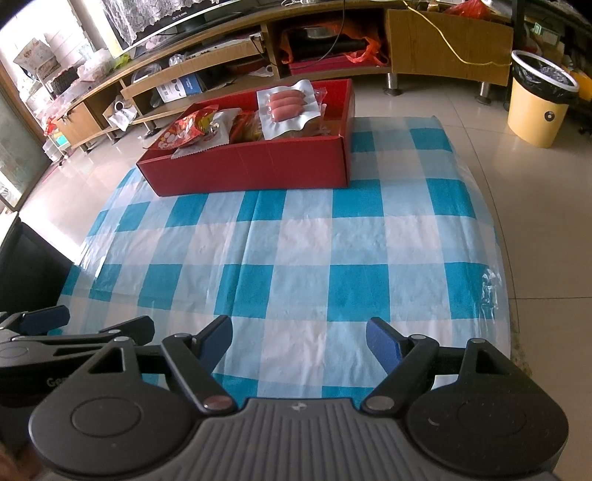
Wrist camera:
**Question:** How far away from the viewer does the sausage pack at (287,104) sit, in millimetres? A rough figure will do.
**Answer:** 279

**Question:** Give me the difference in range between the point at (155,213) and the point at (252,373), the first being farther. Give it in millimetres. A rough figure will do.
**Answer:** 136

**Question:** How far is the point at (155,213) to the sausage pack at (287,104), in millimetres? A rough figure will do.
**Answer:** 238

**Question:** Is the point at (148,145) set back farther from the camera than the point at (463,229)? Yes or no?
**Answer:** yes

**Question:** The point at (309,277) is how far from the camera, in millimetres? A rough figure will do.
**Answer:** 260

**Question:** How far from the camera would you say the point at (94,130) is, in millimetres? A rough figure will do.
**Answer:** 1157

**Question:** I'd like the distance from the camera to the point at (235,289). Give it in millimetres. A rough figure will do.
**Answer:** 268

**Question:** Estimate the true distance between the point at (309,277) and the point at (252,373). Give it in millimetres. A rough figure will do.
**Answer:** 103

